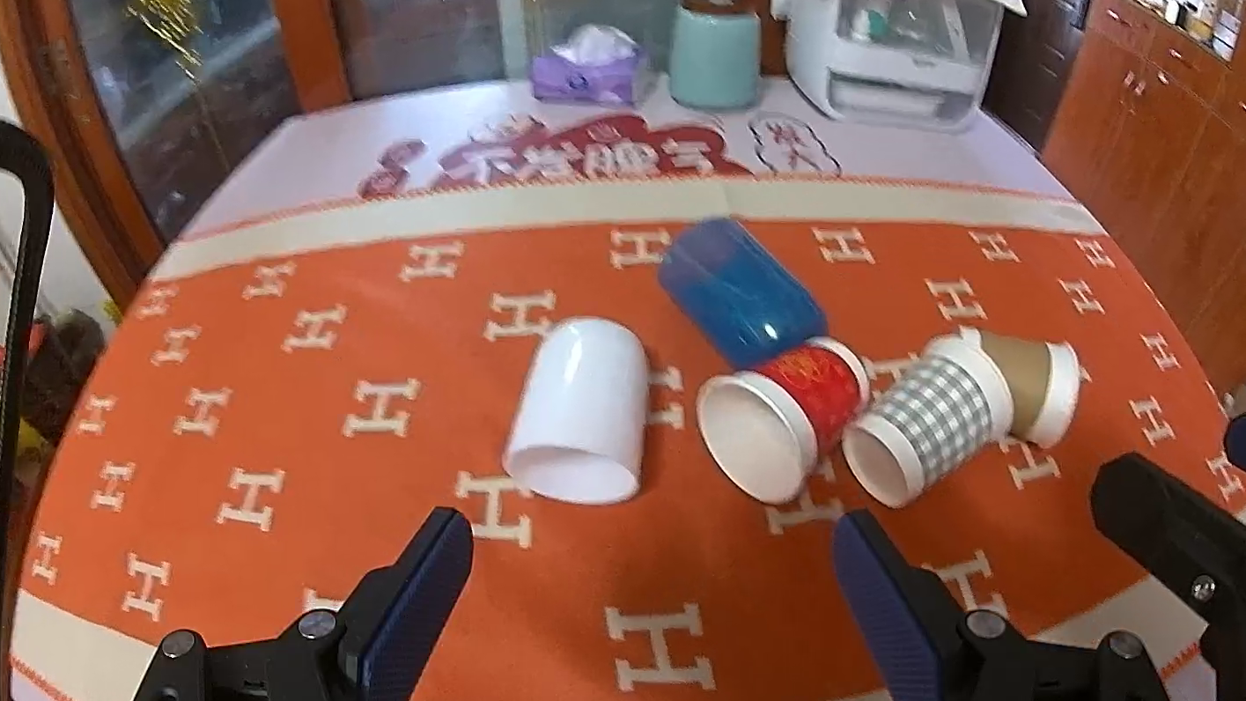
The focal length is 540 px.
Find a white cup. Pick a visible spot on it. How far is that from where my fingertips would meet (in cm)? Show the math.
Where the fingertips would meet: pixel (654, 504), depth ≈ 13.1 cm
White cup: pixel (578, 430), depth ≈ 26.2 cm
Forward = object depth - fingertip depth = 26.2 - 13.1 = 13.1 cm
Right of the fingertips ≈ -3.8 cm
Down from the fingertips ≈ -0.2 cm
Total distance = √(forward² + right² + down²) = √(13.1² + (-3.8)² + (-0.2)²) = 13.6 cm
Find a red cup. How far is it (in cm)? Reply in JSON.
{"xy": [768, 422], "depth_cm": 27.5}
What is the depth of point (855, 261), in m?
0.44
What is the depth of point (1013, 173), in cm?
58.3
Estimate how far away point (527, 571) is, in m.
0.27
